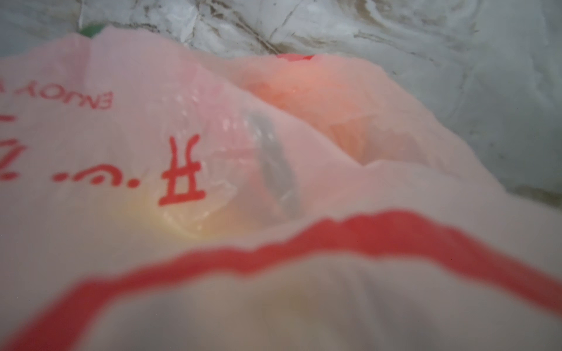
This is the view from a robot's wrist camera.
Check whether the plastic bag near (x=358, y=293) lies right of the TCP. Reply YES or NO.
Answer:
YES
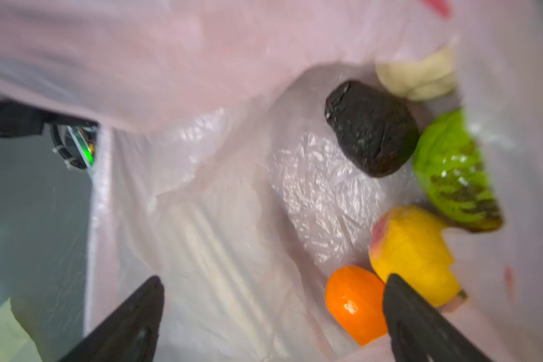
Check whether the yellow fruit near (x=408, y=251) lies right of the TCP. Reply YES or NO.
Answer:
YES
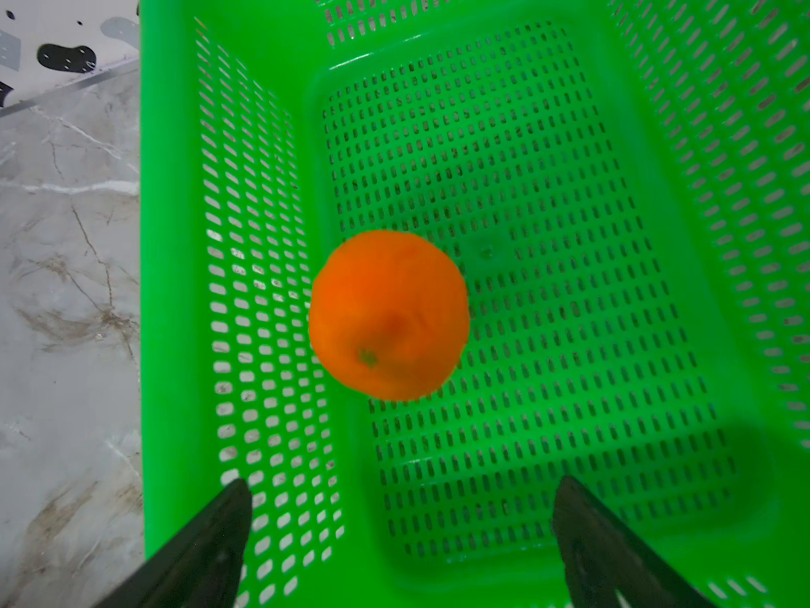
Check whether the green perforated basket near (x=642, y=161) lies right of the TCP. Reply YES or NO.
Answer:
YES
